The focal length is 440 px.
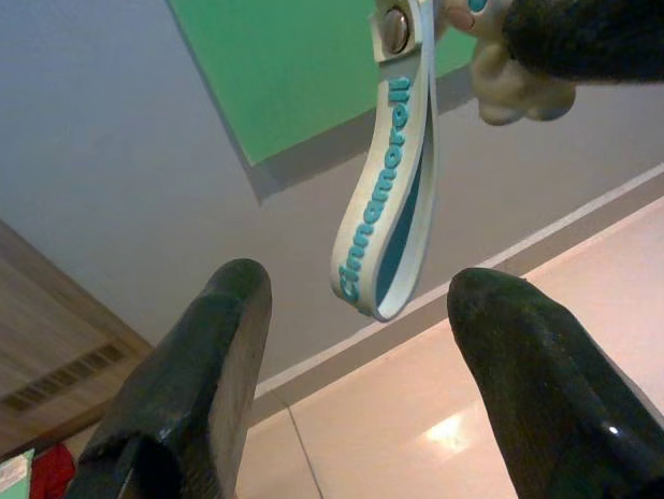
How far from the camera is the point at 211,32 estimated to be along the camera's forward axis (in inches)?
17.01

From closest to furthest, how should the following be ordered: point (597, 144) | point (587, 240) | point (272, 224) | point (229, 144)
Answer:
point (229, 144) → point (272, 224) → point (597, 144) → point (587, 240)

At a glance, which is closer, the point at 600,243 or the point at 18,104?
the point at 18,104

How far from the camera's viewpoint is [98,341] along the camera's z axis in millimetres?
814

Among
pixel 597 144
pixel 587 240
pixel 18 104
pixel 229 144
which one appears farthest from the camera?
pixel 587 240

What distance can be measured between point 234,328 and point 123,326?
0.845 meters

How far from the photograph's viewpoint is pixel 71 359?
815 millimetres

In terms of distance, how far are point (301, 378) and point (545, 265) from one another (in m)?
0.569

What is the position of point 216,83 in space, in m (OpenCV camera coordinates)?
(-0.124, -0.176, 0.464)

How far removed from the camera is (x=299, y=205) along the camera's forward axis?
2.032ft

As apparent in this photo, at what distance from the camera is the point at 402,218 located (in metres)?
0.100

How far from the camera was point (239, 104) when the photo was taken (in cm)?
48.6

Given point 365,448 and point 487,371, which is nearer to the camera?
point 487,371

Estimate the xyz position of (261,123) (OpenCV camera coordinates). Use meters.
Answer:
(-0.083, -0.146, 0.508)

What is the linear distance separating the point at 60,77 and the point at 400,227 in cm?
45.2

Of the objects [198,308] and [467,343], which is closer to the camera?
[198,308]

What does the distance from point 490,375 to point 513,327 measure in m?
0.013

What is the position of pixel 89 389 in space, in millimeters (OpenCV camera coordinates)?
(-491, 284, 879)

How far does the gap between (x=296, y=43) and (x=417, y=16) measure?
41.3 centimetres

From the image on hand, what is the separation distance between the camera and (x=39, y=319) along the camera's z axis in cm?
73.7

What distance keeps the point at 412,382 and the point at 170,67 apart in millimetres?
691

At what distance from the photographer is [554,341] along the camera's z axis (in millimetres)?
67

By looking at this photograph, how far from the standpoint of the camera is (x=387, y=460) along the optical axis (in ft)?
2.596
